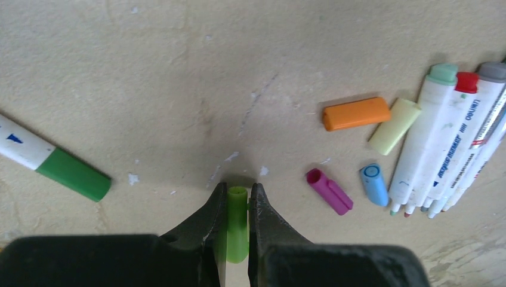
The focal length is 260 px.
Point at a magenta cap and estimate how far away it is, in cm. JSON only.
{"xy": [326, 186], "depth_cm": 15.0}
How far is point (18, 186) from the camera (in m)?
0.128
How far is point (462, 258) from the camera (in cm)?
27.1
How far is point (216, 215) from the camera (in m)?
0.095
